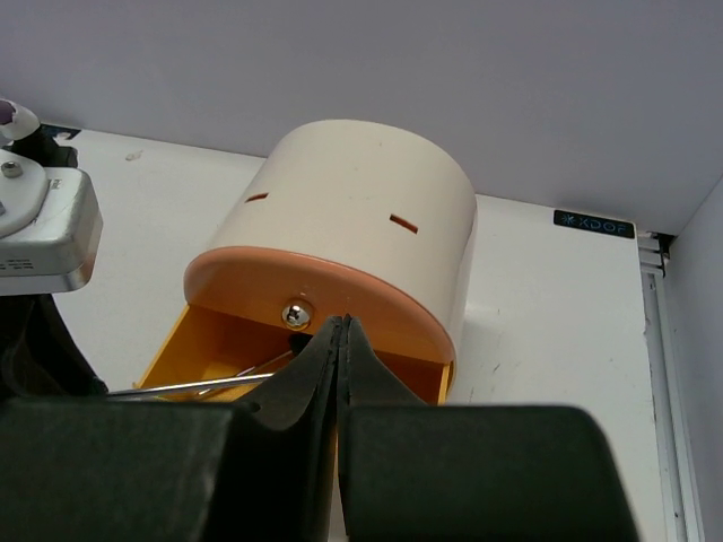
Q1. How far apart, point to point, are point <319, 268> and point <606, 72>? Answer in inches. Just the number.
A1. 17.6

Q2. At what distance from the camera does point <319, 268> appear? Answer in inches. Just the number.
A2. 11.1

Q3. What is the depth value of point <674, 374>? Answer in inches. Just the number.
A3. 20.1

Q4. How far does the camera sit from point <606, 72>? Answer in inches. Just the number.
A4. 19.9

